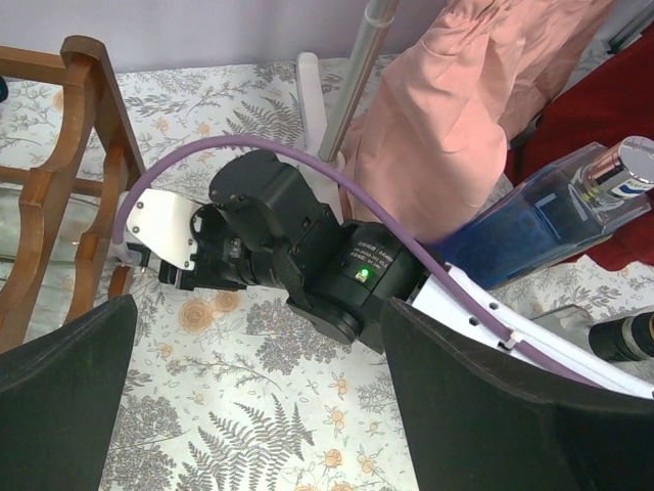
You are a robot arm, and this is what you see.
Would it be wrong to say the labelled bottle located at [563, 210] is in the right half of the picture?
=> No
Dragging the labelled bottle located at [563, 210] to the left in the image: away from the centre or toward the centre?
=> Toward the centre
